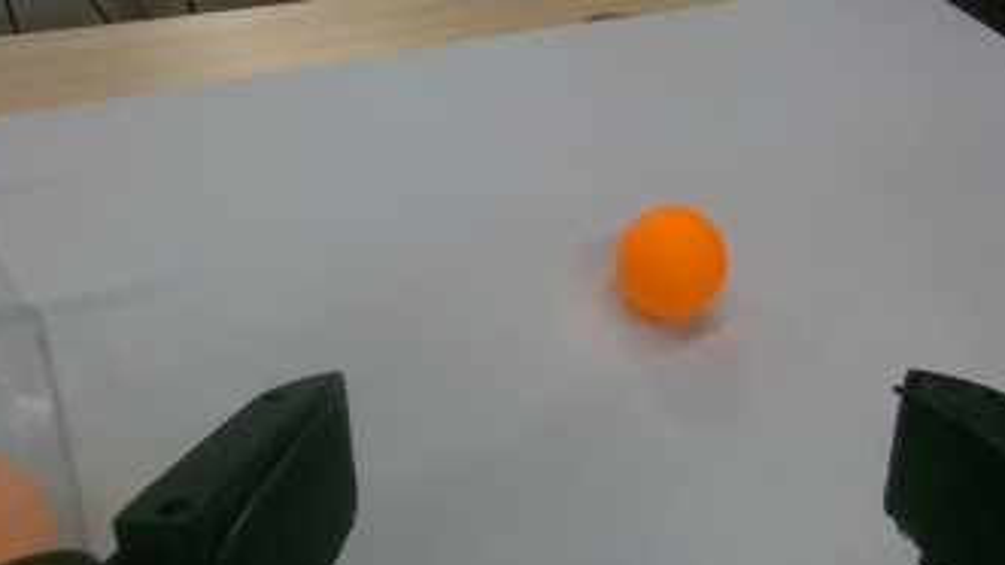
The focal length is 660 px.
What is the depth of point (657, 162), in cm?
30.6
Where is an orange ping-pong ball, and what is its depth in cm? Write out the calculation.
Position in the image: (669, 265)
Endpoints: (671, 208), (671, 317)
Size in pixels = 317 - 208 = 109 px
Physical size: about 3.8 cm
Distance = focal length * physical size / size in pixels = 660 * 3.8 / 109 = 23.0 cm
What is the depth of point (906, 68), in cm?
40.6
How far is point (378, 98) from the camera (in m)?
0.302
